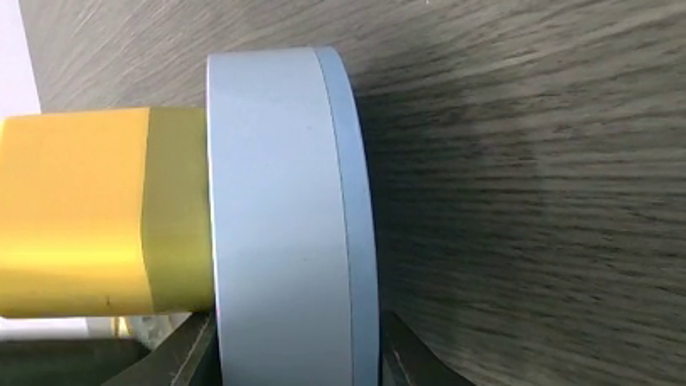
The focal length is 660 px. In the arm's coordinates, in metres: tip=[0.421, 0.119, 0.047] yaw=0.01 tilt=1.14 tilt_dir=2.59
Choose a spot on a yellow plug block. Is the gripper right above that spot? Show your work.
Yellow plug block: at (91, 211)
Spot straight below the gripper: (300, 320)
Gap right in the image ≈ -0.004 m
Gap up in the image ≈ 0.031 m
Image right, in the arm's axes = (cos(yaw), sin(yaw)) = (cos(0.01), sin(0.01)) = (1.000, 0.010)
Image up, in the arm's axes = (-sin(yaw), cos(yaw)) = (-0.010, 1.000)
Move = gap right · image right + gap up · image up = -0.004 · (1.000, 0.010) + 0.031 · (-0.010, 1.000) = (-0.004, 0.031) m
Goal = tip + move = (0.421, 0.119) + (-0.004, 0.031) = (0.417, 0.150) m
Length of the move = √((-0.004)² + 0.031²) = 0.031 m
Lined up (within 0.02 m)? 0.031 ≥ 0.02, so no
